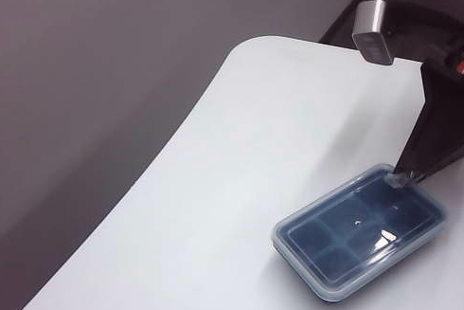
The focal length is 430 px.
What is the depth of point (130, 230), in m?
0.357
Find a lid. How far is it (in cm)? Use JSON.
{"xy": [342, 241], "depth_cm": 29.3}
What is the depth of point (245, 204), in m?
0.366
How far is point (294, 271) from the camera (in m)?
0.318
